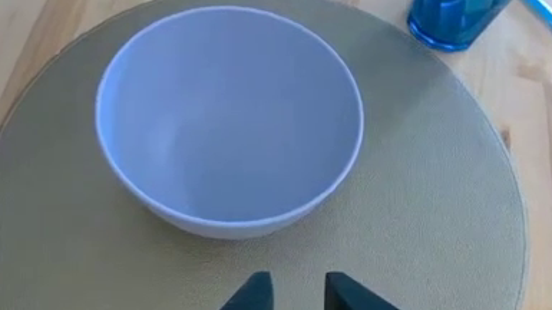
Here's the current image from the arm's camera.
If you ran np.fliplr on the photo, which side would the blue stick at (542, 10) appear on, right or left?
left
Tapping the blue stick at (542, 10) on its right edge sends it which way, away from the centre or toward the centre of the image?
toward the centre
